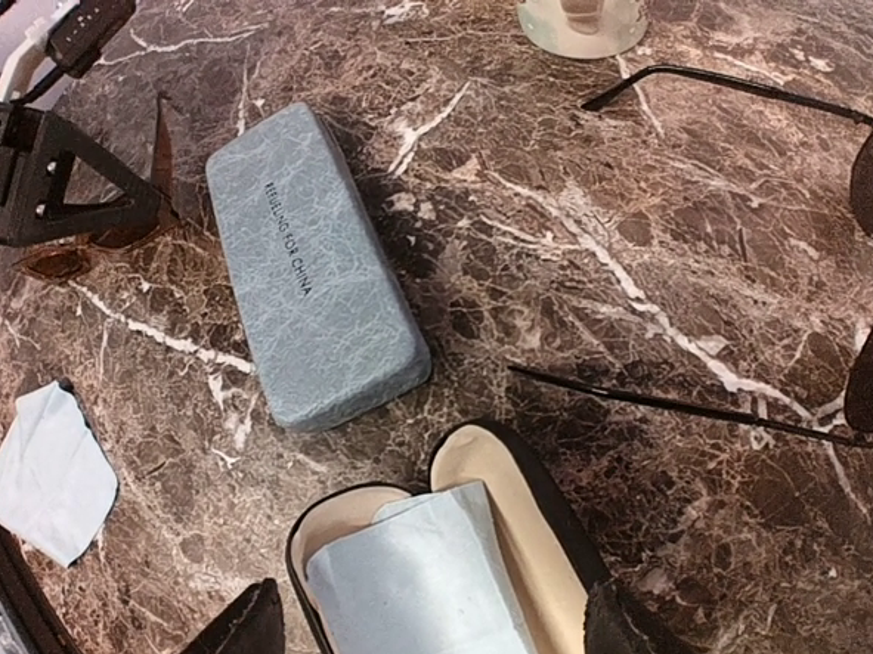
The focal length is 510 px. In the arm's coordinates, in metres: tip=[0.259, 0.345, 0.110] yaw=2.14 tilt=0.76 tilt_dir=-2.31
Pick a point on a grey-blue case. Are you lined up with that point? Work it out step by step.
Grey-blue case: pixel (336, 340)
Where the gripper would land, going straight down: (490, 564)
Offset right in the picture ≈ -0.055 m
Offset up in the picture ≈ 0.084 m
Picture right, in the arm's axes = (cos(yaw), sin(yaw)) = (cos(2.14), sin(2.14)) = (-0.539, 0.842)
Picture up, in the arm's axes = (-sin(yaw), cos(yaw)) = (-0.842, -0.539)
Move = offset right × picture right + offset up × picture up = -0.055 × (-0.539, 0.842) + 0.084 × (-0.842, -0.539) = (-0.041, -0.092) m
New position = tip + move = (0.259, 0.345) + (-0.041, -0.092) = (0.218, 0.253) m
Distance to move = √((-0.041)² + (-0.092)²) = 0.101 m
Lined up (within 0.02 m)? 0.101 ≥ 0.02, so no
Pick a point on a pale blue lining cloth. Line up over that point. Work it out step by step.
Pale blue lining cloth: pixel (418, 604)
Where the gripper would land, going straight down: (490, 564)
Offset right in the picture ≈ -0.028 m
Offset up in the picture ≈ -0.016 m
Picture right, in the arm's axes = (cos(yaw), sin(yaw)) = (cos(2.14), sin(2.14)) = (-0.539, 0.842)
Picture up, in the arm's axes = (-sin(yaw), cos(yaw)) = (-0.842, -0.539)
Move = offset right × picture right + offset up × picture up = -0.028 × (-0.539, 0.842) + (-0.016) × (-0.842, -0.539) = (0.029, -0.015) m
New position = tip + move = (0.259, 0.345) + (0.029, -0.015) = (0.288, 0.330) m
Distance to move = √(0.029² + (-0.015)²) = 0.033 m
Lined up to begin with (within 0.02 m)? 0.033 ≥ 0.02, so no
